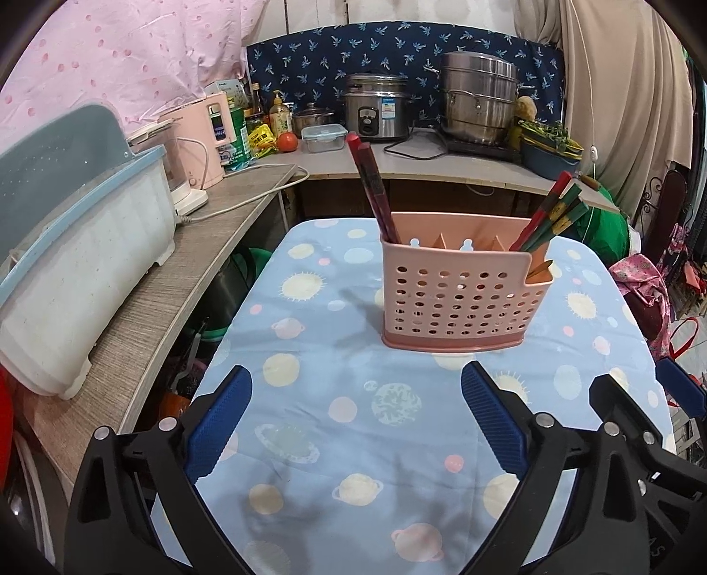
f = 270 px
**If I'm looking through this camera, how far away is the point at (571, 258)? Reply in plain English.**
The point at (571, 258) has a depth from the camera of 41.1 cm.

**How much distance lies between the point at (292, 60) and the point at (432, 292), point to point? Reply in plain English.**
As the crow flies, the point at (292, 60) to the point at (432, 292) is 122.2 cm.

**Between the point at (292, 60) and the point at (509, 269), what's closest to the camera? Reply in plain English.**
Between the point at (292, 60) and the point at (509, 269), the one more in the foreground is the point at (509, 269).

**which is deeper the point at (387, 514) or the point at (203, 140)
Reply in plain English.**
Of the two, the point at (387, 514) and the point at (203, 140), the farther is the point at (203, 140).

